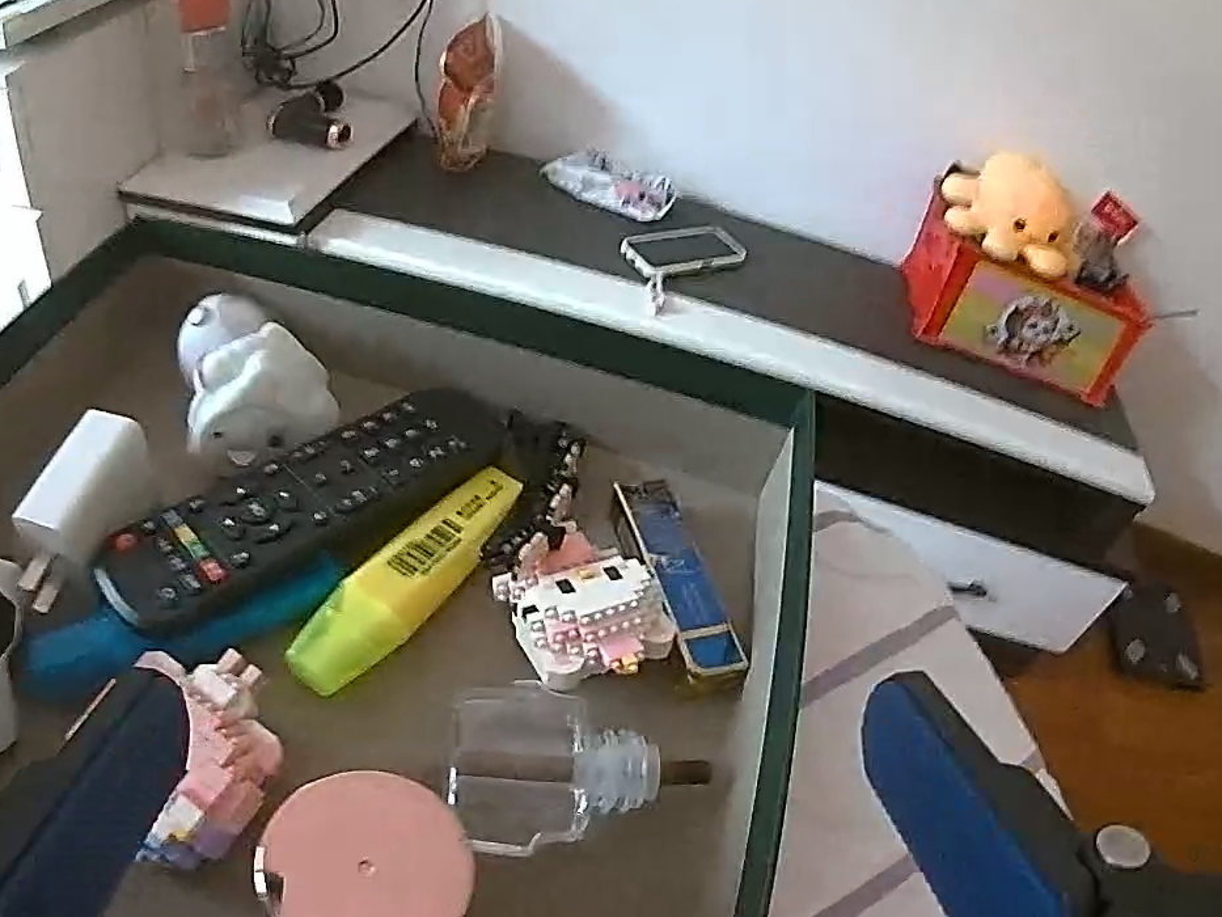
Input: In a nearest-first ordering of the rose-gold round lid and the black remote by distance from the camera, would placing the black remote first be wrong or correct?
Output: wrong
Input: If the camera pans left, does the rose-gold round lid leave the frame later or earlier than whatever is at the centre right now?
Output: later
Input: With two side-by-side cameras at this spot, which would have the smaller pixel offset between views: the black remote or the rose-gold round lid?
Output: the black remote
Input: Suppose a fan blew on the rose-gold round lid from the side that faces the centre of the picture. Which way would it get pushed, left or right?
Output: left
Input: If a hand at the photo's centre retreats from the black remote, does it go right or left?
Output: right
